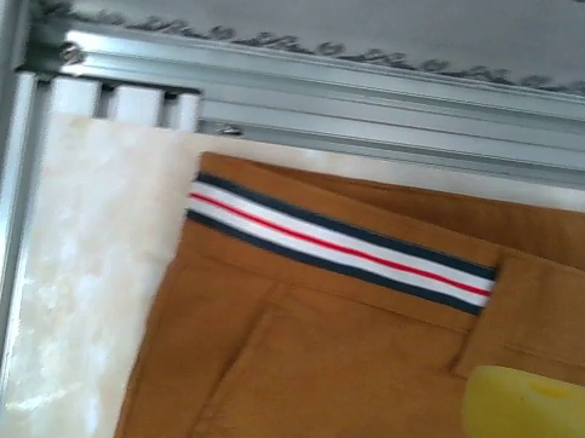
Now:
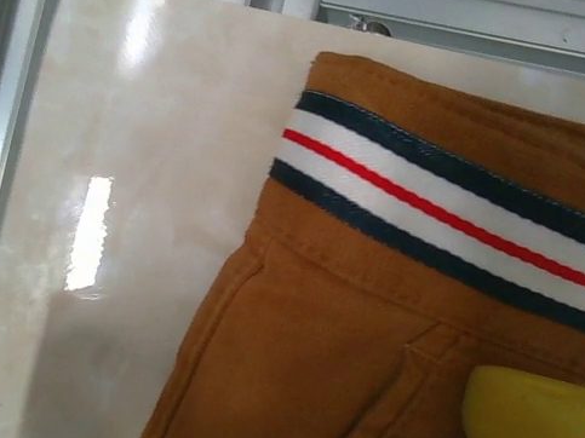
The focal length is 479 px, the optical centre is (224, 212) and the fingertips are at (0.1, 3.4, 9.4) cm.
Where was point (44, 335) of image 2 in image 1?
[59, 331]
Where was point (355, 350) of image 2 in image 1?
[242, 301]
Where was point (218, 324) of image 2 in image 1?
[168, 301]
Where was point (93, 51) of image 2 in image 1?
[72, 159]
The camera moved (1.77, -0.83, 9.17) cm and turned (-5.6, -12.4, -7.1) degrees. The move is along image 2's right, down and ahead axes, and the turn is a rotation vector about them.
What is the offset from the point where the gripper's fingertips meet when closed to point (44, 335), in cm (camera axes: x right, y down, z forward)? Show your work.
Match in image 1: (59, 331)
Lens distortion: small
Corrected for the turn = (59, 331) rotated by (5.6, 12.4, 7.1) degrees = (161, 264)
Disparity in x = 161 - 44 = 117 px
Pixels from centre = 161 - 224 = -63 px
Depth = (focal length × move right - pixels from centre × move ahead) / disparity = (479 × 1.77 - (-63) × 9.17) / 117 = (847.83 - (-577.71)) / 117 = 1425.54 / 117 = 12.2 cm
Right of the camera = (x - centre x) × depth / focal length = (44 - 224) × 12.2 / 479 = -4.6 cm
Down from the camera = (y - centre y) × depth / focal length = (335 - 212) × 12.2 / 479 = 3.1 cm
From the fingertips = (right, down, depth) - fingertips = (-4.6, 3.1, 12.2) - (0.1, 3.4, 9.4) = (-4.7, -0.3, 2.8) cm
If I closed now, would that point be between the fingertips? no
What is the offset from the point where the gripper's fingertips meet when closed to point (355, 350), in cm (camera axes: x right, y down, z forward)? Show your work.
Match in image 1: (242, 301)
Lens distortion: small
Corrected for the turn = (242, 301) rotated by (5.6, 12.4, 7.1) degrees = (339, 263)
Disparity in y = 263 - 350 = -87 px
Pixels from centre = 263 - 212 = 51 px
Depth = (focal length × move down - pixels from centre × move ahead) / disparity = (479 × (-0.83) - 51 × 9.17) / (-87) = (-397.57 - 467.67) / (-87) = -865.24 / (-87) = 9.9 cm
Right of the camera = (x - centre x) × depth / focal length = (355 - 224) × 9.9 / 479 = 2.7 cm
Down from the camera = (y - centre y) × depth / focal length = (350 - 212) × 9.9 / 479 = 2.9 cm
From the fingertips = (right, down, depth) - fingertips = (2.7, 2.9, 9.9) - (0.1, 3.4, 9.4) = (2.6, -0.5, 0.5) cm
If I closed now, would that point be between the fingertips? maybe
